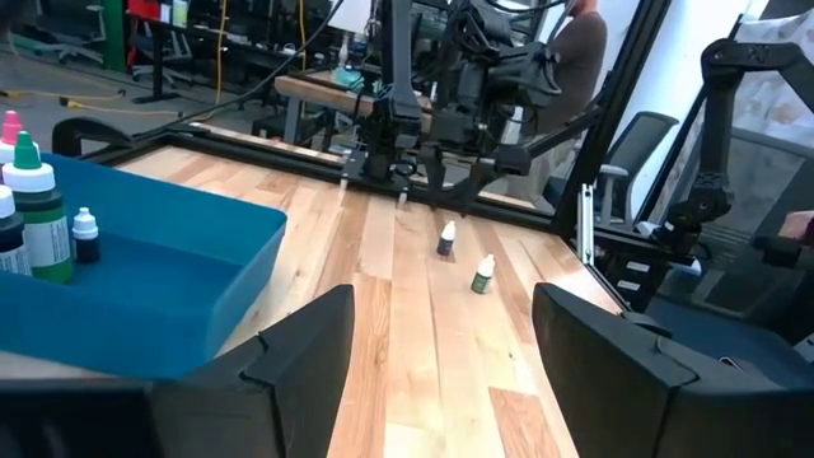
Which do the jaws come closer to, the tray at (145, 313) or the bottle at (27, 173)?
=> the tray
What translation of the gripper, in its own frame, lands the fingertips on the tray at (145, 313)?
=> left by 0.169 m, then down by 0.074 m, then forward by 0.117 m
